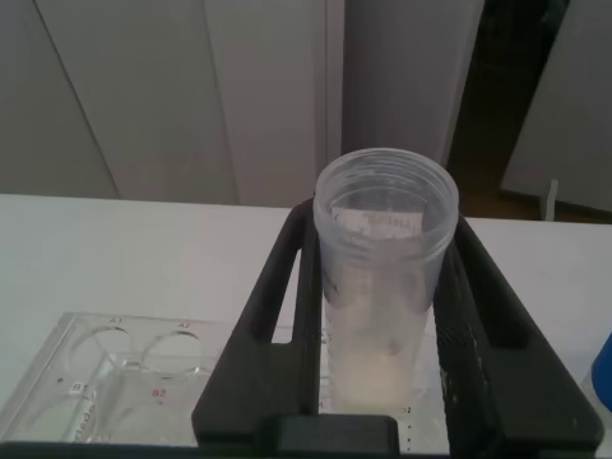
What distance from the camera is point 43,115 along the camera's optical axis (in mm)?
1177

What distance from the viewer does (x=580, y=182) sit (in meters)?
1.274

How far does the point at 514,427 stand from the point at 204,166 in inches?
50.09

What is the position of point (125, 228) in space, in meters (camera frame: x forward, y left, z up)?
(0.368, 0.154, 0.000)

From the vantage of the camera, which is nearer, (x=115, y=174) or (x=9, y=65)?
(x=9, y=65)

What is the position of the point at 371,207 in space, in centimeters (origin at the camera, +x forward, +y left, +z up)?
(12.7, -2.0, 0.7)

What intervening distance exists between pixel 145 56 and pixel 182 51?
104 mm

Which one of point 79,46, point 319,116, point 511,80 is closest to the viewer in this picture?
point 319,116

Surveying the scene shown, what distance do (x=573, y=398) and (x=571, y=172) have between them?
4.818ft

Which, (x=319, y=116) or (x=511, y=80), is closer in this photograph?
(x=319, y=116)

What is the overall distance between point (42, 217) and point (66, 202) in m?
0.023

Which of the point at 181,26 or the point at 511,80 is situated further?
the point at 511,80

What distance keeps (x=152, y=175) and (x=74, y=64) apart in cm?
35.7

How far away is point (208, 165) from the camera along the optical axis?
126.0 centimetres

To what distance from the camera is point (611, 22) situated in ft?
3.197

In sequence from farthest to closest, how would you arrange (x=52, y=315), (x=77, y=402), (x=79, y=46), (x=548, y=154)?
(x=548, y=154) > (x=79, y=46) > (x=52, y=315) > (x=77, y=402)

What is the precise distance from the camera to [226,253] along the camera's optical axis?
0.345 meters

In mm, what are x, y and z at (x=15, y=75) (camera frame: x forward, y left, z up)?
(1093, 723, 384)

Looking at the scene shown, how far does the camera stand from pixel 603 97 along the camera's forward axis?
1089mm

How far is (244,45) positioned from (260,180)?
356 millimetres

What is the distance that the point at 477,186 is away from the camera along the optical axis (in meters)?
1.496

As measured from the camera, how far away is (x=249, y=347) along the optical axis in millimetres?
77

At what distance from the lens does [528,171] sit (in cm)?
132.5
